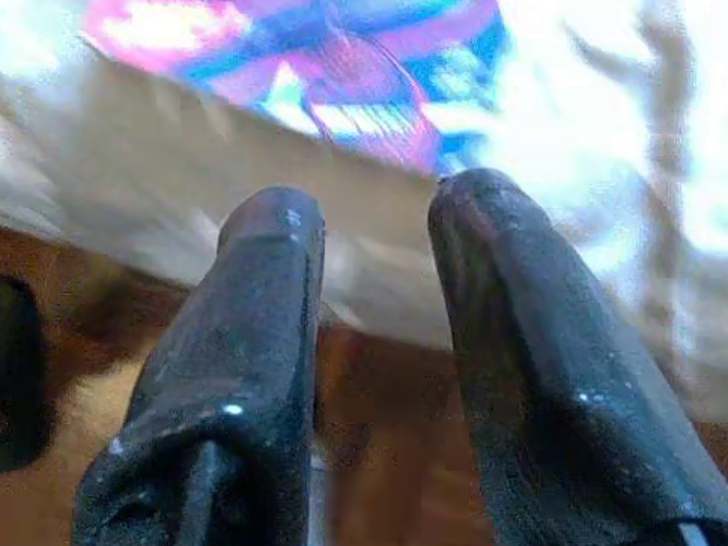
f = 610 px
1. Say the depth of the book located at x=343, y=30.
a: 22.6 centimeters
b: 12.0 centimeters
a
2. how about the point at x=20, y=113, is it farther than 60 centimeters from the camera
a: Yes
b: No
b
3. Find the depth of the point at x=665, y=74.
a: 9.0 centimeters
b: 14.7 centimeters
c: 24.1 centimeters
c
